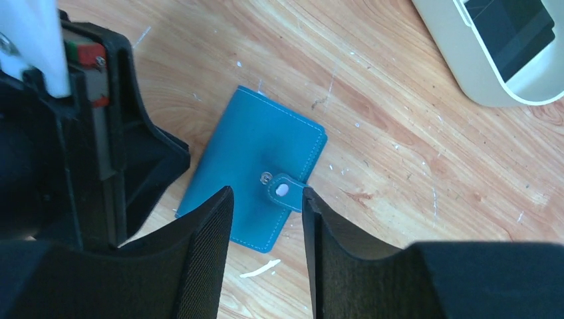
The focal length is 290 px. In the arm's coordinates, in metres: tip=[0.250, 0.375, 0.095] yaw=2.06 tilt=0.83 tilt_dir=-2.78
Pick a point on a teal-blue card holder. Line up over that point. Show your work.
Teal-blue card holder: at (267, 142)
Spot straight below the gripper: (259, 181)
Error right in the image ≈ 0.005 m
Error up in the image ≈ 0.028 m
Image right, in the arm's axes = (cos(yaw), sin(yaw)) = (cos(2.06), sin(2.06)) = (-0.470, 0.883)
Image up, in the arm's axes = (-sin(yaw), cos(yaw)) = (-0.883, -0.470)
Move = error right · image right + error up · image up = 0.005 · (-0.470, 0.883) + 0.028 · (-0.883, -0.470) = (-0.027, -0.009) m
Goal = tip + move = (0.250, 0.375) + (-0.027, -0.009) = (0.223, 0.366) m
Distance to move = √((-0.027)² + (-0.009)²) = 0.028 m
Lined up to begin with (within 0.02 m)? 0.028 ≥ 0.02, so no
